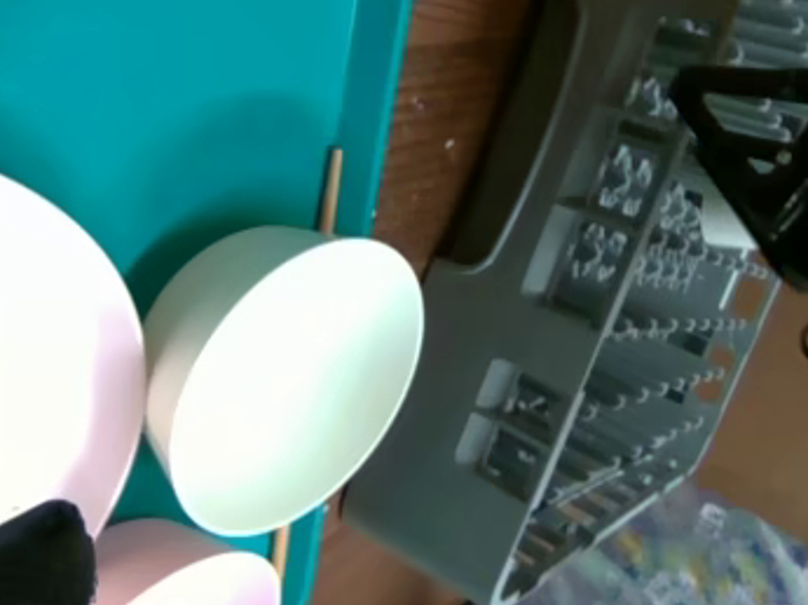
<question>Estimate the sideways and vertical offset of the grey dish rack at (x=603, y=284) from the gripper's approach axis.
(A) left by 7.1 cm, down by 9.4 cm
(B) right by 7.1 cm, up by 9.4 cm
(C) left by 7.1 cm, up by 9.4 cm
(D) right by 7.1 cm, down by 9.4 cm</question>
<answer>(D)</answer>
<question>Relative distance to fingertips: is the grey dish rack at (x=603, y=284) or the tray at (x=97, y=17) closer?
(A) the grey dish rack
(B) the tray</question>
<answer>(B)</answer>
